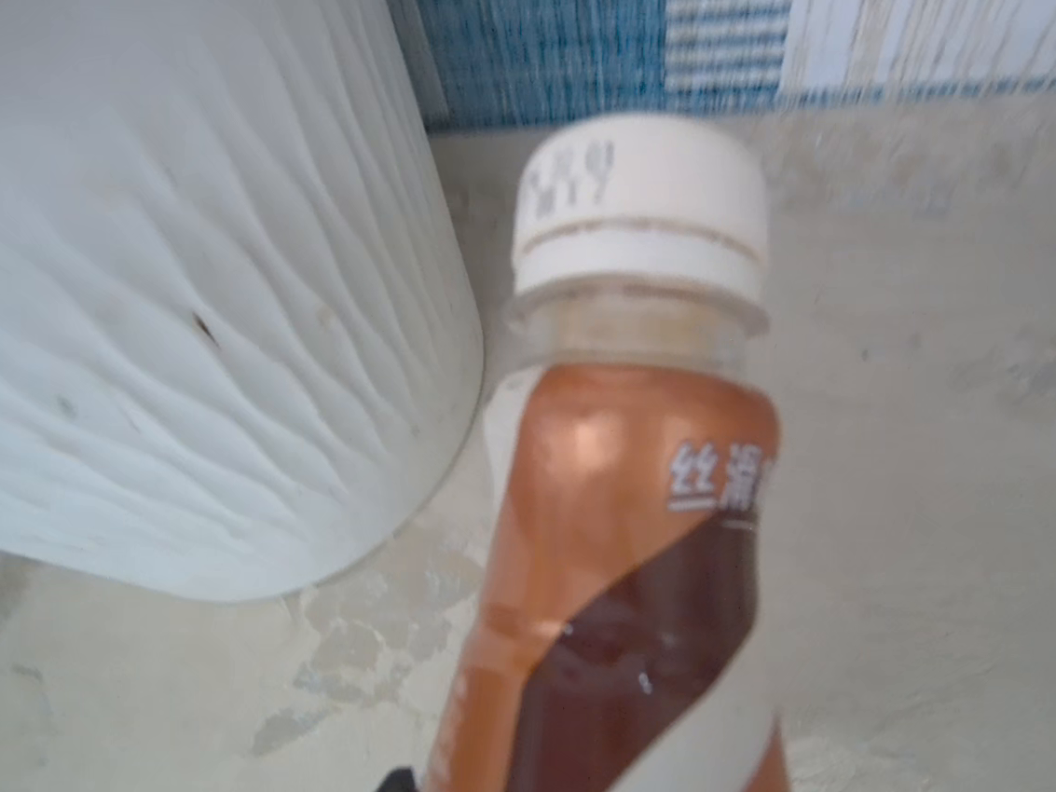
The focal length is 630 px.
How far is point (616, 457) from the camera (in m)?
0.062
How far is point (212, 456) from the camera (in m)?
0.177
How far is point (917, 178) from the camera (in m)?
0.334
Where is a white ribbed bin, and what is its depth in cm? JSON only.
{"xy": [87, 325], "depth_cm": 13.0}
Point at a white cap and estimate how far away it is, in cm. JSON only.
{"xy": [639, 189], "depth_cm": 6.6}
